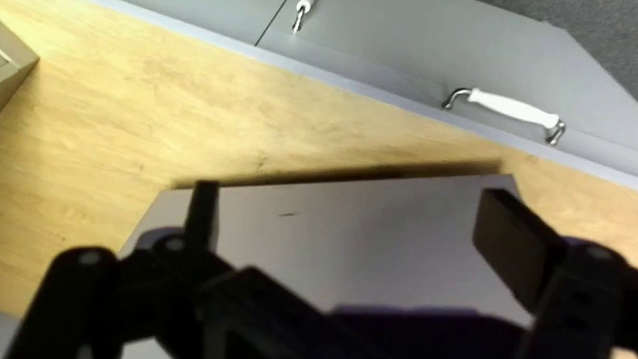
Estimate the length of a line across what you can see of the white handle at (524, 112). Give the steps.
Real span ~ 11.0 cm
Opposite edges: (470, 93), (558, 124)
Span in pixels = sqrt((558 - 470)**2 + (124 - 93)**2) = 93 px
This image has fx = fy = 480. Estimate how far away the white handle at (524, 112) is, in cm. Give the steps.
Distance from the camera = focal length * real span / span in pixels = 480 * 11.0 / 93 = 56.8 cm
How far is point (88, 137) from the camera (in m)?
0.66
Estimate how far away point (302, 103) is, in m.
0.56
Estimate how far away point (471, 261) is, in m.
0.42
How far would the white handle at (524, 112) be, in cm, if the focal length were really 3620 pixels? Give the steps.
Distance from the camera = focal length * real span / span in pixels = 3620 * 11.0 / 93 = 428.2 cm
